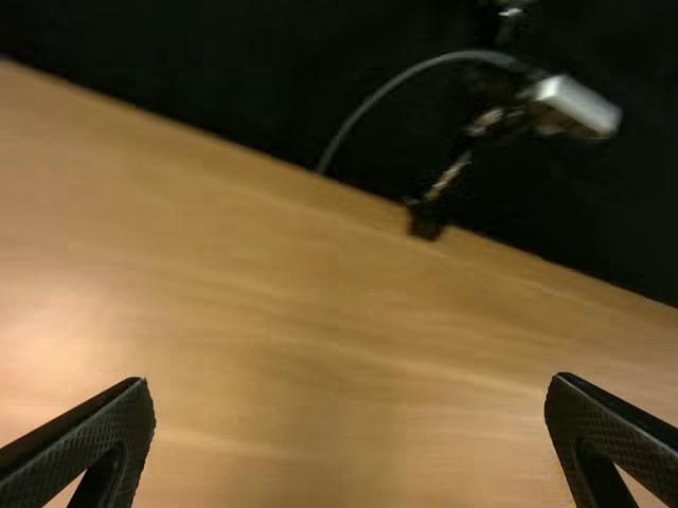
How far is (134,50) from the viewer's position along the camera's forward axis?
540 millimetres

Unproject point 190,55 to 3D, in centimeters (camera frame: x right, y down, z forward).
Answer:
(-20.2, -26.1, 54.4)

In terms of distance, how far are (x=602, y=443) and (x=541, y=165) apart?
67.4cm

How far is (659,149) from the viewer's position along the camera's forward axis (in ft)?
2.009

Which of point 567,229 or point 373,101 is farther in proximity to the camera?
point 567,229

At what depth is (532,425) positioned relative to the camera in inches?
19.23

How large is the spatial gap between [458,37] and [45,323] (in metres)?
0.527

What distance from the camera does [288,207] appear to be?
0.513 m

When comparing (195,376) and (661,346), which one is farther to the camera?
(661,346)

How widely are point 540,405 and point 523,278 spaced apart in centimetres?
19.6

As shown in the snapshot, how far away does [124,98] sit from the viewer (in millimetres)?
600

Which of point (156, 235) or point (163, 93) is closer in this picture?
point (156, 235)

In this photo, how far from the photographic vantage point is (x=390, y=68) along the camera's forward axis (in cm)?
53.8

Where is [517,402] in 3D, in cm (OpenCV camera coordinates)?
(21.1, 18.3, 49.8)

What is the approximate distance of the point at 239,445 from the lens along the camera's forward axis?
0.352 meters

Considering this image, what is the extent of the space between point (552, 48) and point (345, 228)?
0.343 meters

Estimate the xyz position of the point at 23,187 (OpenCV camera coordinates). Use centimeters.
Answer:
(-30.5, -6.1, 39.2)

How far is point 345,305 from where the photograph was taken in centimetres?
47.1

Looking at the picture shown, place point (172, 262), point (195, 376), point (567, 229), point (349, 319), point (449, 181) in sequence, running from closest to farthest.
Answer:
point (195, 376), point (172, 262), point (349, 319), point (449, 181), point (567, 229)

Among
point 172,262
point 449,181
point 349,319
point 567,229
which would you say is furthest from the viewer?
point 567,229

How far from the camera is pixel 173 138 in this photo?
1.630ft

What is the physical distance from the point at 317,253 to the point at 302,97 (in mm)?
239

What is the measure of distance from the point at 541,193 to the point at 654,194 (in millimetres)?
178
